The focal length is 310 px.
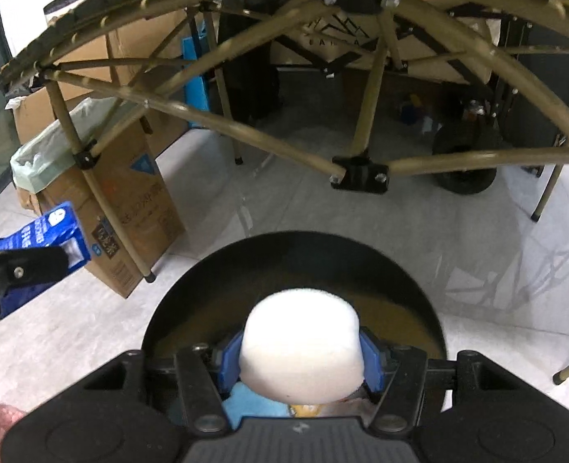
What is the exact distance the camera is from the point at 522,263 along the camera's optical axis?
20.38 inches

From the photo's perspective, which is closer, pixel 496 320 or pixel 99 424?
pixel 99 424

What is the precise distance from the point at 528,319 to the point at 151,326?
0.610 metres

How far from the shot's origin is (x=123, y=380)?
7.6 cm

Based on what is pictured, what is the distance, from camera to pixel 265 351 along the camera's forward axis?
0.365 feet

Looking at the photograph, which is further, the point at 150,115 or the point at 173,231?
the point at 150,115

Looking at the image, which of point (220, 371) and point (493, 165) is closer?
point (220, 371)

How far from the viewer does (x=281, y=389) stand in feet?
0.376

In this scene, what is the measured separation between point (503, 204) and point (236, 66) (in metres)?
0.750

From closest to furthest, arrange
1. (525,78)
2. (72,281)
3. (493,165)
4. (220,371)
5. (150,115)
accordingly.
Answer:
(220,371), (525,78), (493,165), (72,281), (150,115)

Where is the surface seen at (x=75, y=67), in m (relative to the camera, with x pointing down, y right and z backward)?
(-0.236, -0.294, -0.312)

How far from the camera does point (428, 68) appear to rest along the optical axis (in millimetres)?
564

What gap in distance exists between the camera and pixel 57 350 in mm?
503

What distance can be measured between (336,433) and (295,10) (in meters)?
0.230

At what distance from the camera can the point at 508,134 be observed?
0.635 meters

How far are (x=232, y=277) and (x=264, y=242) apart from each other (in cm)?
4.4

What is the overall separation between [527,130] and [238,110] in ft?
2.883

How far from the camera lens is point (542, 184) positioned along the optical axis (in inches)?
27.05

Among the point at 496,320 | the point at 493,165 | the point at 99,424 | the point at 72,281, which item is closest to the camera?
the point at 99,424

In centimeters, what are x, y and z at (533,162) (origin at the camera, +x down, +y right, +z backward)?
(-5.9, 18.8, -17.5)

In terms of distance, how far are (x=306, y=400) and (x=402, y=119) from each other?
3.442 ft

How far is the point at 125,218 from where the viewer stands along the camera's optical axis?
0.531 m

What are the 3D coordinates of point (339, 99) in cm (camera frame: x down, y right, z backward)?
(-52.2, 20.7, -112.1)
